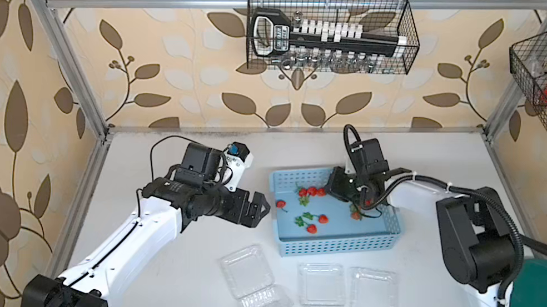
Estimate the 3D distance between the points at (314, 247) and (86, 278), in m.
0.571
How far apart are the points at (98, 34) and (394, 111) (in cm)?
85.0
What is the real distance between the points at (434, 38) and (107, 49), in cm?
84.1
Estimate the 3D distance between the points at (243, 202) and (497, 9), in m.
0.762
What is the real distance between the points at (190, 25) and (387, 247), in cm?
71.9
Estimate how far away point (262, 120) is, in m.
1.258
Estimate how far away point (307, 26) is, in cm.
83.4
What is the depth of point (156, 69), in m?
1.110
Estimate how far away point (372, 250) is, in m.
0.967
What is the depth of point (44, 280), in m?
0.455
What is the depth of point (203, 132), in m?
1.249
